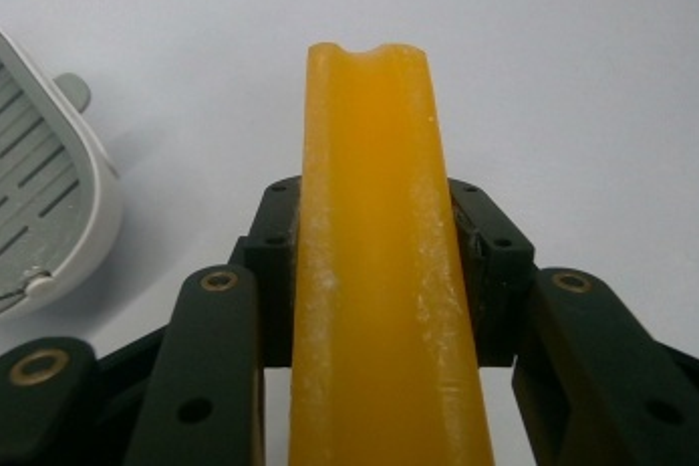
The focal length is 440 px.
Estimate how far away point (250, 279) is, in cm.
7.8
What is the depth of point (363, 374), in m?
0.07
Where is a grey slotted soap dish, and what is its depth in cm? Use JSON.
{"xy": [17, 196], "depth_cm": 17.4}
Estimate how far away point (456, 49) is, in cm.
24.8
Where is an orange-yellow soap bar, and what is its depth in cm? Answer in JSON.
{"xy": [387, 408], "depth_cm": 6.7}
